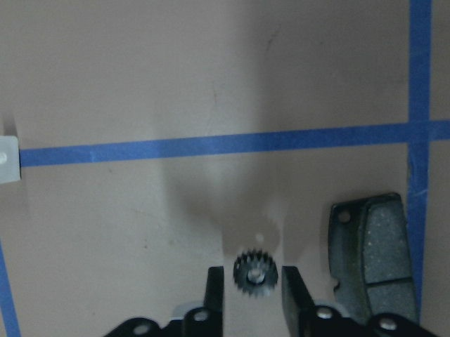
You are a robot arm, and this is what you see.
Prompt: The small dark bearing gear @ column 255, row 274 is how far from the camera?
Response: It's about 7.1 inches away.

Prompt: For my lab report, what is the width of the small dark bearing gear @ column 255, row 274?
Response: Probably around 0.9 inches.

